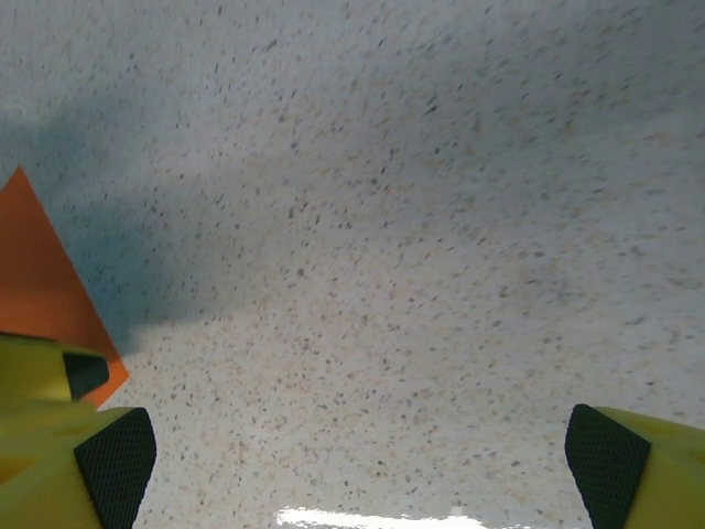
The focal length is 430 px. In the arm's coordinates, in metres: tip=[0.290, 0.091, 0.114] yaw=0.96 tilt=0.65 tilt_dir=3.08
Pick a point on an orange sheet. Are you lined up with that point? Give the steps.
Orange sheet: at (45, 302)
Spot straight below the gripper: (450, 364)
Offset right in the image ~ -0.276 m
Offset up in the image ~ 0.031 m
Image right, in the arm's axes = (cos(yaw), sin(yaw)) = (cos(0.96), sin(0.96)) = (0.574, 0.819)
Image up, in the arm's axes = (-sin(yaw), cos(yaw)) = (-0.819, 0.574)
Move = offset right * image right + offset up * image up = -0.276 * (0.574, 0.819) + 0.031 * (-0.819, 0.574) = (-0.184, -0.208) m
Target = tip + move = (0.290, 0.091) + (-0.184, -0.208) = (0.106, -0.117) m
Distance to move = sqrt((-0.184)**2 + (-0.208)**2) = 0.278 m
Lined up (within 0.02 m)? 0.278 >= 0.02, so no
